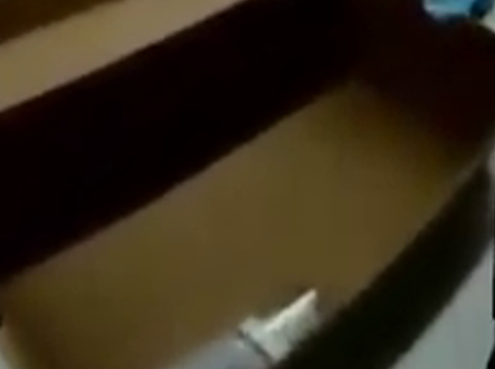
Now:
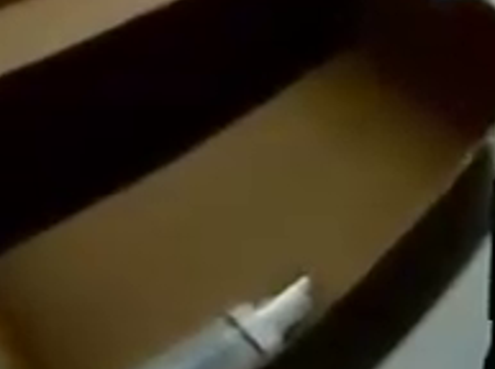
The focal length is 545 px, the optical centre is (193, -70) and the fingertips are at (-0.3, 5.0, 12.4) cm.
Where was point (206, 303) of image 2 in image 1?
[218, 316]
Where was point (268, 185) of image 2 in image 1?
[275, 204]
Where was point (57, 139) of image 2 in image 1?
[74, 163]
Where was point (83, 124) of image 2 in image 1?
[98, 148]
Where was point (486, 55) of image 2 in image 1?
[481, 76]
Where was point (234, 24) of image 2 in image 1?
[240, 51]
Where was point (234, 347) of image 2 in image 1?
[245, 358]
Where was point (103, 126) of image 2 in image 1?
[117, 150]
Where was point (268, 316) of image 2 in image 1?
[276, 329]
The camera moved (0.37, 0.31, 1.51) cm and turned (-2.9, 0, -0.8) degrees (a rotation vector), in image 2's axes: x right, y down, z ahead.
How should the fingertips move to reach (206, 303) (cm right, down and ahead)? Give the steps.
Match in image 1: (218, 316)
Lens distortion: too large to triangulate
Estimated depth ~ 21.2 cm
Right of the camera ~ 0.6 cm
Down from the camera ~ 17.5 cm
From the fingertips = (right, down, depth) - fingertips = (0.6, 17.5, 21.2) - (-0.3, 5.0, 12.4) = (0.9, 12.5, 8.8) cm
Would closing now pinch that exact spot? no
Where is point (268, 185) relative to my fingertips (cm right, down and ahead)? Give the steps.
Match in image 1: (275, 204)
Lens distortion: too large to triangulate
Estimated depth ~ 27.4 cm
Right of the camera ~ 4.1 cm
Down from the camera ~ 14.0 cm
From the fingertips = (right, down, depth) - fingertips = (4.1, 14.0, 27.4) - (-0.3, 5.0, 12.4) = (4.4, 9.0, 15.0) cm
Would closing now pinch that exact spot? no
